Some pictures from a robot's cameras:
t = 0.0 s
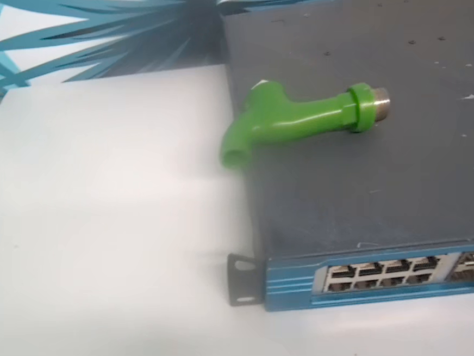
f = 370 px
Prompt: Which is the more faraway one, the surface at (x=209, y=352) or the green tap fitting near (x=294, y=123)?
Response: The green tap fitting near (x=294, y=123) lies farther out.

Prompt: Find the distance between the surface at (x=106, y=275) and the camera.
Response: Approximately 23.1 centimetres.

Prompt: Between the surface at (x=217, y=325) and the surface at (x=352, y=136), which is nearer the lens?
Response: the surface at (x=217, y=325)

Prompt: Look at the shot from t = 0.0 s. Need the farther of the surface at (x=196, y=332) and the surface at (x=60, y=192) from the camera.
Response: Farther: the surface at (x=60, y=192)

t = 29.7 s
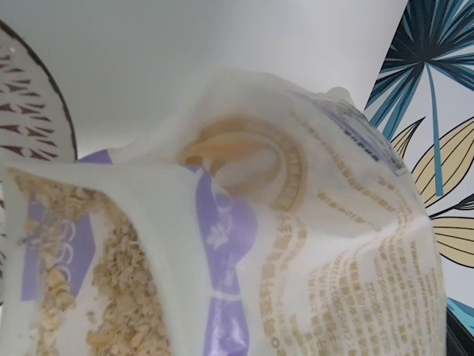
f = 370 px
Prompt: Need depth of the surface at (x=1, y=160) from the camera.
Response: Maybe 15.4 centimetres.

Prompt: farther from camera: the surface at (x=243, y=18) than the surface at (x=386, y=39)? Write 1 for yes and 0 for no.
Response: 0

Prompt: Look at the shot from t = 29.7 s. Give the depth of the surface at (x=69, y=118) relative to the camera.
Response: Maybe 13.9 centimetres.

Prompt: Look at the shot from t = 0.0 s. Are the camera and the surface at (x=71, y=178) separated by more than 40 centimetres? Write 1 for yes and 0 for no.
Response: 0

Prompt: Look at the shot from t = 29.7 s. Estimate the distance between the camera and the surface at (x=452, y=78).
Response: Roughly 60.7 centimetres from the viewpoint.

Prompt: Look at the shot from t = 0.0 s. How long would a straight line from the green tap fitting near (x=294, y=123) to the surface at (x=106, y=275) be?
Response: I'd say 15.2 centimetres.

